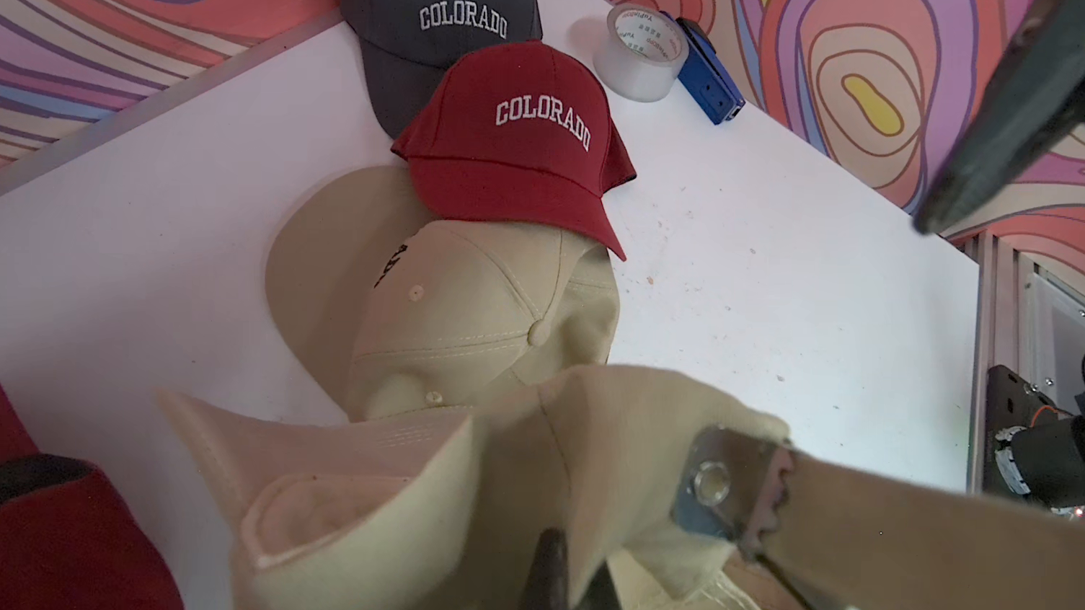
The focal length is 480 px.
Q1. If a depth image from this camera shows near things brighter, would the tape roll appear brighter than the red cap seen at <510, 147>?
[A] no [B] yes
A1. A

Q2. Ranking the objects by how close they appear to the image's bottom edge, closest first, does the red cap seen at <510, 147> rank above the tape roll?
[A] yes [B] no
A2. A

